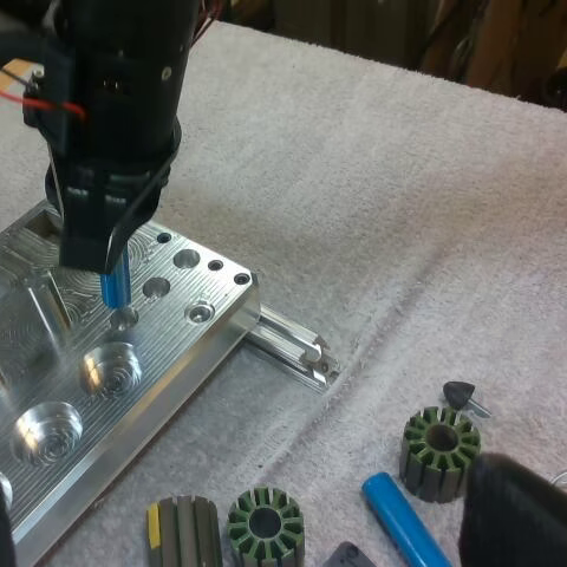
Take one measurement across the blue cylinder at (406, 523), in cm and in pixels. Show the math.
Physical span ~ 1.7 cm
Edge pixels: (390, 535), (417, 516)
Span in pixels = sqrt((417 - 390)**2 + (535 - 516)**2) = 33 px
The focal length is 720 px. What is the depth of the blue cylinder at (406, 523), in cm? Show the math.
Distance from the camera = focal length * physical span / span in pixels = 720 * 1.7 / 33 = 37.1 cm
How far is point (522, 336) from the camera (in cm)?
46.1
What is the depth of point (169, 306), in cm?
43.7
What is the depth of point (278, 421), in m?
0.440
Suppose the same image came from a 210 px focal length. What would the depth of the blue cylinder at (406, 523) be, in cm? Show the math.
Distance from the camera = focal length * physical span / span in pixels = 210 * 1.7 / 33 = 10.8 cm
